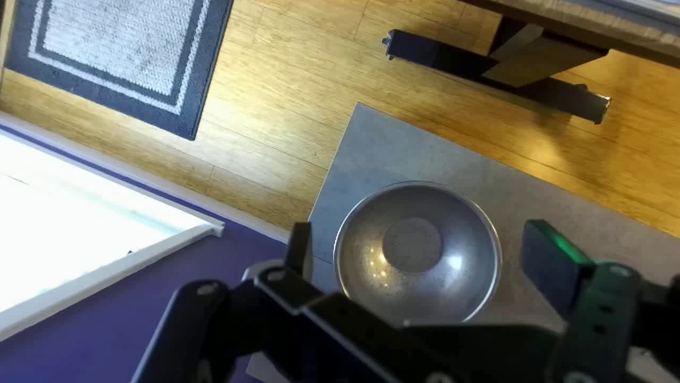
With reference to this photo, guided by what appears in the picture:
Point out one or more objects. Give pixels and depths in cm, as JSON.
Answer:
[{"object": "steel bowl", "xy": [367, 239], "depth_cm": 52.6}]

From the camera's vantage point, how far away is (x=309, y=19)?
1308mm

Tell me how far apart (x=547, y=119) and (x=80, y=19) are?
1673mm

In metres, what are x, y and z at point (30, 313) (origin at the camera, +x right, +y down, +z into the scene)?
(-0.507, 0.193, 0.634)

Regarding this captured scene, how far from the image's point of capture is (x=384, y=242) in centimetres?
54.1

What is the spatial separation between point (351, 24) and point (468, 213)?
3.360 feet

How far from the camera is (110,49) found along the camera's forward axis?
4.666 ft

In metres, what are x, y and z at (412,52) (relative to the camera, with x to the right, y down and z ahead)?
(0.220, -0.443, 1.224)

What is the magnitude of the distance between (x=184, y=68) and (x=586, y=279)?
1.499 meters

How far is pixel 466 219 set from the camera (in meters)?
0.475

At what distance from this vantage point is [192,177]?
1457 millimetres

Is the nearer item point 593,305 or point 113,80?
point 593,305

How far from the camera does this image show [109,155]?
4.905ft

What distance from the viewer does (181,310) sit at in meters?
0.099

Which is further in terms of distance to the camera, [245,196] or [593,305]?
[245,196]

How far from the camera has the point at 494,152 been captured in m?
1.294

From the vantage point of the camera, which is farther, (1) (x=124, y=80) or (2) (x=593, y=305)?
(1) (x=124, y=80)

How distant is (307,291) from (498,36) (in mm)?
1208
